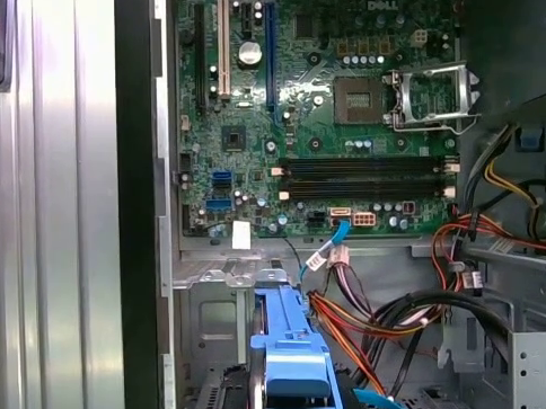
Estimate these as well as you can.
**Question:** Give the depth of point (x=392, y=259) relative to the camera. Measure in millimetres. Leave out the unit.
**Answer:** 406

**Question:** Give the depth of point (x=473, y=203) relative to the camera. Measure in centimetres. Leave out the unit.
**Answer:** 39.5

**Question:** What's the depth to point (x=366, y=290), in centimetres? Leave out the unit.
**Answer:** 40.6

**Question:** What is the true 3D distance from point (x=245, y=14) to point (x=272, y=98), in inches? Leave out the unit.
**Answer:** 3.0

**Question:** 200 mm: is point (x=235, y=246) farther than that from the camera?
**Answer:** yes

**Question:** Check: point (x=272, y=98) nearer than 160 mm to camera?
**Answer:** no

